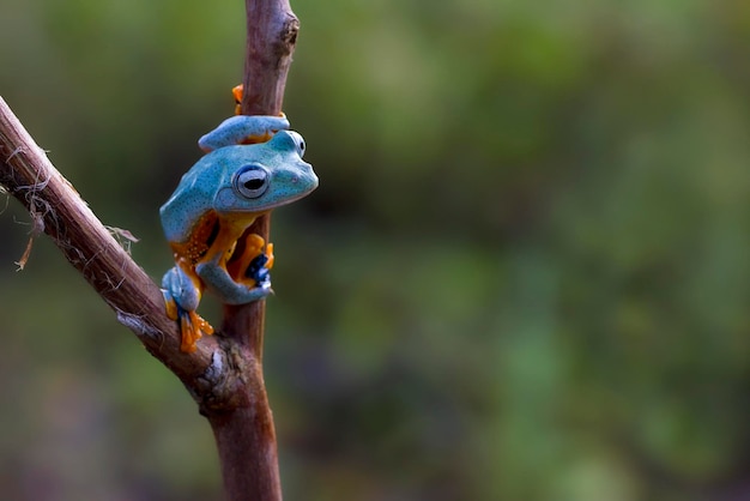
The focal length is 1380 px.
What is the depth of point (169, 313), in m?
0.309
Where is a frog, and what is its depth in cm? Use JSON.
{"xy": [229, 216], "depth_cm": 31.8}
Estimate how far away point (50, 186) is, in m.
0.286
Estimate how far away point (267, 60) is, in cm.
31.1
